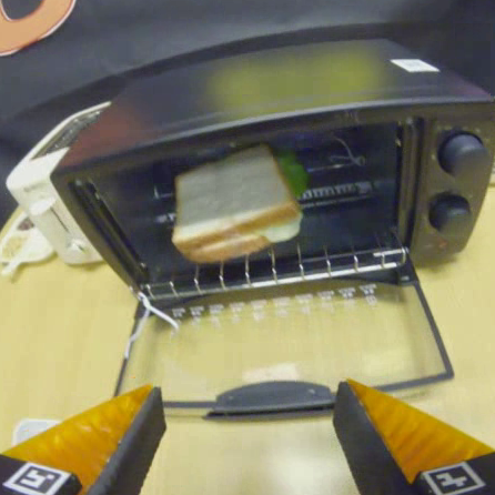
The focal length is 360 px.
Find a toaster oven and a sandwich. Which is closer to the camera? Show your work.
Toaster oven: pixel (272, 83), depth ≈ 25.2 cm
Sandwich: pixel (234, 203), depth ≈ 28.0 cm
Compare the depths: 25.2 < 28.0
Closer to the camera: toaster oven
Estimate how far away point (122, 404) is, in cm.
12.6
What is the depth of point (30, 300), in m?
0.389
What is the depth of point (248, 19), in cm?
50.3
